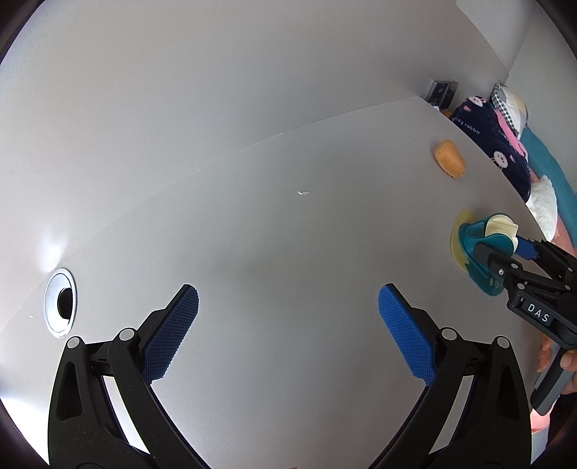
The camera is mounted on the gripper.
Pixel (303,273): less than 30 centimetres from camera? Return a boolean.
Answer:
true
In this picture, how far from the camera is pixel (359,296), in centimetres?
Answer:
14.0 centimetres
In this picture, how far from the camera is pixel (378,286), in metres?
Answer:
0.144 metres
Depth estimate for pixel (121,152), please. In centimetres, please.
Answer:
11.9 centimetres
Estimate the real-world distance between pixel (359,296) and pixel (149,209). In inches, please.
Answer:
6.9 inches
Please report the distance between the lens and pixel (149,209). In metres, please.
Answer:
0.159 metres
